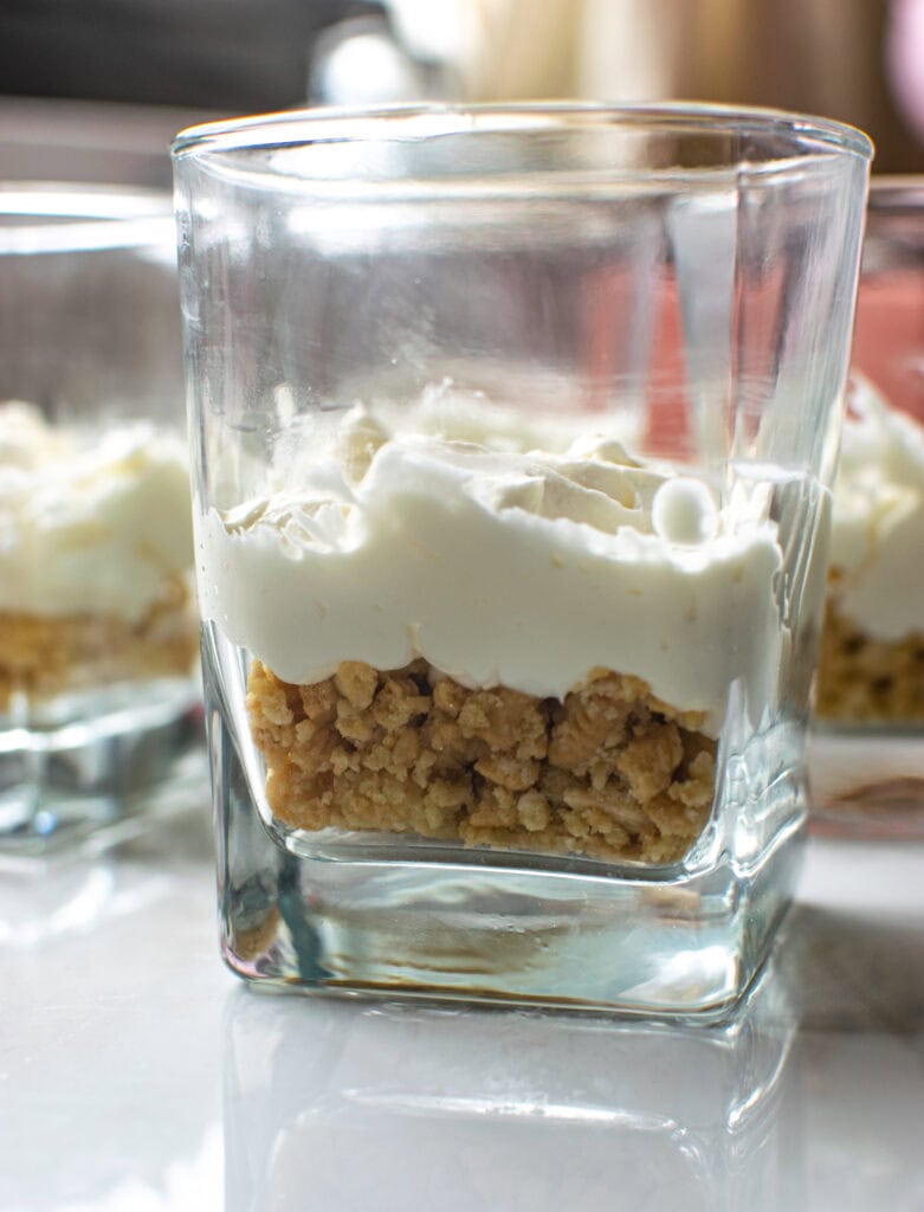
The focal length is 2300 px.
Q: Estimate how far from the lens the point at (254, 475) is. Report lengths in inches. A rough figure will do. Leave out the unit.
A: 10
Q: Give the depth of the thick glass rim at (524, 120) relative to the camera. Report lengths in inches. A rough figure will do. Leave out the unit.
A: 10
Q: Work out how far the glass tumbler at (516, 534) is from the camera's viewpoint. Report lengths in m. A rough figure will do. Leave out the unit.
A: 0.24
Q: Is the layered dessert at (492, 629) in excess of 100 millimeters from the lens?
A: Yes
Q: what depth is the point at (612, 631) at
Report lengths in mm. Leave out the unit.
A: 244
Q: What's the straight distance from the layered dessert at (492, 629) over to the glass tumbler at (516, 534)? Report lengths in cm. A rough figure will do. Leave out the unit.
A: 1
